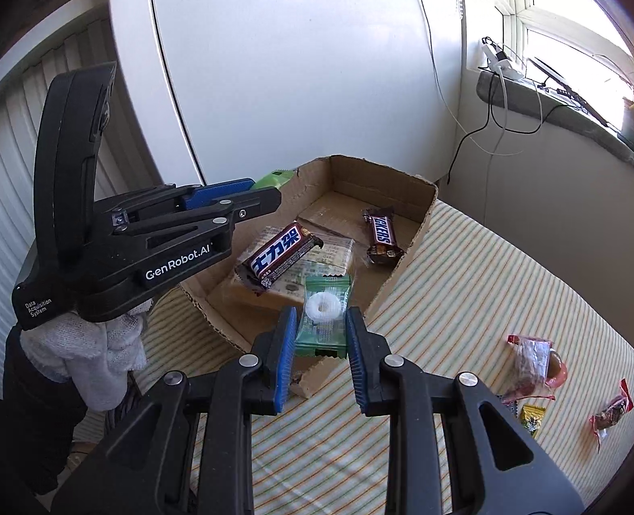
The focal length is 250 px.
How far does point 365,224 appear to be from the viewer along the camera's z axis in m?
0.303

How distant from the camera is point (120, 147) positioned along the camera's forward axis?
238 millimetres

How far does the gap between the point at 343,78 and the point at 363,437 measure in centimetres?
39.3

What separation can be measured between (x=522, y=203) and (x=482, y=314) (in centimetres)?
43.4

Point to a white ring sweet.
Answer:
[324, 315]

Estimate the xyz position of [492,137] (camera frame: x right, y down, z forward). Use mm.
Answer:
(407, -276, 418)

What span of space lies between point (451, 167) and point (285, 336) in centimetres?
64.8

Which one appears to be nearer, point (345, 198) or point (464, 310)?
point (464, 310)

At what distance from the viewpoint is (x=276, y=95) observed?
23.3 centimetres

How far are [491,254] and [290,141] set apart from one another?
28.7 centimetres

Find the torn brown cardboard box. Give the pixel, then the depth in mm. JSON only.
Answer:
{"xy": [427, 216], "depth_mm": 216}

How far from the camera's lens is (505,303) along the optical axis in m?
0.207

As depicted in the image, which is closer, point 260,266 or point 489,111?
point 260,266

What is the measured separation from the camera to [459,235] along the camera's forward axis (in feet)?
0.918

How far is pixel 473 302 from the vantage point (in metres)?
0.217

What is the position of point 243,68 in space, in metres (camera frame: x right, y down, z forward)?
(-0.075, -0.192, 0.191)

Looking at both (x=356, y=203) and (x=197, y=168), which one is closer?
(x=197, y=168)

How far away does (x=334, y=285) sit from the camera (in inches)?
5.26

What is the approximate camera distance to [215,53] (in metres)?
0.163
